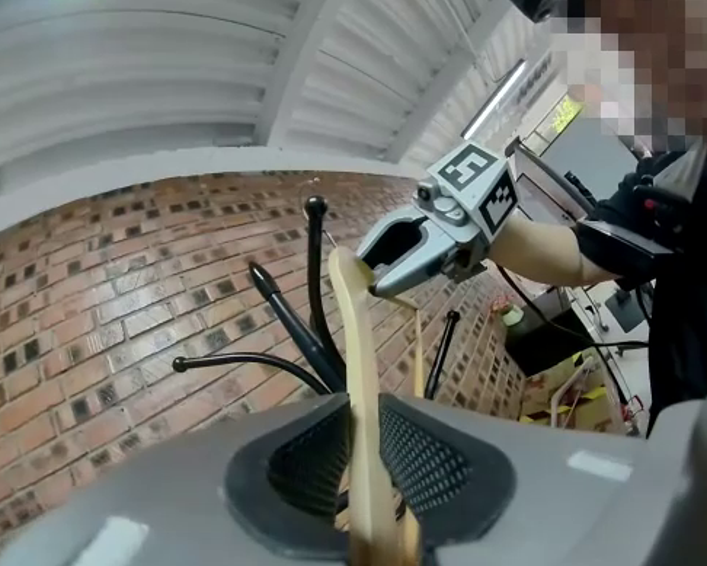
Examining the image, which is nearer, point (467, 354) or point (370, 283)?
point (370, 283)

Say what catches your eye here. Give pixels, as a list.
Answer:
- wooden clothes hanger (351,339)

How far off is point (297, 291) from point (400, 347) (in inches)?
15.16

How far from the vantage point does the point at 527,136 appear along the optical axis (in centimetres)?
290.3

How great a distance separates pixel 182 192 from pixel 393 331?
2.986ft

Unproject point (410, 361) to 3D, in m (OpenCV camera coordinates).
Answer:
(0.191, 0.263, 0.693)

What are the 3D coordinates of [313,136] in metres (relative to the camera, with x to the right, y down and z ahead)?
(-0.304, -1.109, 1.465)

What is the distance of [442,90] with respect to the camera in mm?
1578

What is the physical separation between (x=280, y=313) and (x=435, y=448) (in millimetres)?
258

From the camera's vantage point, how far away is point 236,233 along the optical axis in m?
0.67

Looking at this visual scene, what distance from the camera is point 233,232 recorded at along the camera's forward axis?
0.66 metres

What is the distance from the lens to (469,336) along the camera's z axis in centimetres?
92.5

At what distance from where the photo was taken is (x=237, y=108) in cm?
95.3

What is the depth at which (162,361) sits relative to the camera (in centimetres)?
37.1

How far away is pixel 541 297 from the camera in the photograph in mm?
1046

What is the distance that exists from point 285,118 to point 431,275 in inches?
51.50

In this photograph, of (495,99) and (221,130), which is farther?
(495,99)

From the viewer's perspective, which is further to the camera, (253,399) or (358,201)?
(358,201)
